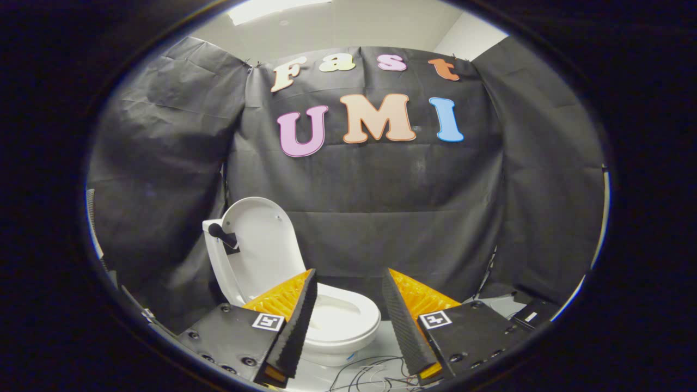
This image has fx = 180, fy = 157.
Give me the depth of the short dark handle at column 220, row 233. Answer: roughly 413 millimeters
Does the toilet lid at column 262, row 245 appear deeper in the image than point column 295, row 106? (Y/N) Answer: N
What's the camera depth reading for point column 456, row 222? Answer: roughly 748 millimeters
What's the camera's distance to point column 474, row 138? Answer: roughly 688 millimeters
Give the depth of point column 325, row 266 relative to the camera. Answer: roughly 853 millimeters
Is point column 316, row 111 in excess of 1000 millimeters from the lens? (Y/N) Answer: N
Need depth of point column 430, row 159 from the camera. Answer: roughly 736 millimeters
